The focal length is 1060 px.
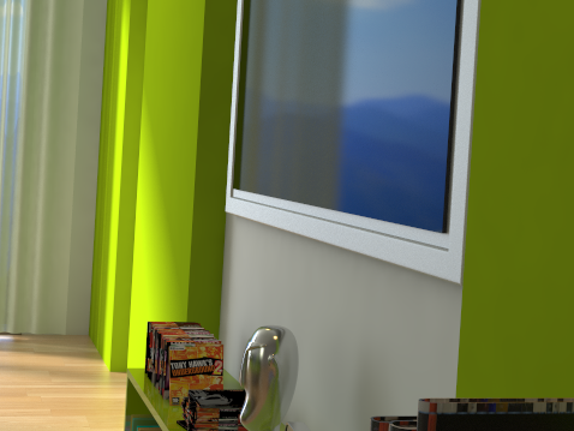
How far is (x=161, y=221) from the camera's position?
3.67 meters

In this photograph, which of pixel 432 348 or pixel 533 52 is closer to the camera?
pixel 533 52

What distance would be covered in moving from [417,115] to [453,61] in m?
0.15

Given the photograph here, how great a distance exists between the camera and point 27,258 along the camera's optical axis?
17.6 ft

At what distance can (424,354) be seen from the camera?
1.80 meters

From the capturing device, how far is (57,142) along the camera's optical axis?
535cm

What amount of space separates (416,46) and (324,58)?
48cm

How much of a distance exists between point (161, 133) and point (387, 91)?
193 cm

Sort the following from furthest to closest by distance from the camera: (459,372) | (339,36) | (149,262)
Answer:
(149,262)
(339,36)
(459,372)

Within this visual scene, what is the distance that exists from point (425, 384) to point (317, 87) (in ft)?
2.54

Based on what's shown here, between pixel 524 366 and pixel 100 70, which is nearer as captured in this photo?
pixel 524 366

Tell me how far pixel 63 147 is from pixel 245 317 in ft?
8.90

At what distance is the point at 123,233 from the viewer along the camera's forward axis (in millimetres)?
4713

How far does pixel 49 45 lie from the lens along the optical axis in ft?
17.3

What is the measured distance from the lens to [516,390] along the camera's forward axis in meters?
1.30

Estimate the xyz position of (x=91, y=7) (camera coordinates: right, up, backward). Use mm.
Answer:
(-1015, 1081, -5475)

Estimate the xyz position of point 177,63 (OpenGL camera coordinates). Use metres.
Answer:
(-0.37, 0.51, -3.51)

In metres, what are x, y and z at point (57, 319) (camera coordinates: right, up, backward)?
(-1.17, -0.53, -5.41)

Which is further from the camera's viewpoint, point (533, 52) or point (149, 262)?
point (149, 262)

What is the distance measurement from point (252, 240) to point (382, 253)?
1.01 metres

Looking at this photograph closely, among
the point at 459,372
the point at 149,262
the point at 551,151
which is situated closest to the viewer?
the point at 551,151

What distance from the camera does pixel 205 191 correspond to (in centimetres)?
317

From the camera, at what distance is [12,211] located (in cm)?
534
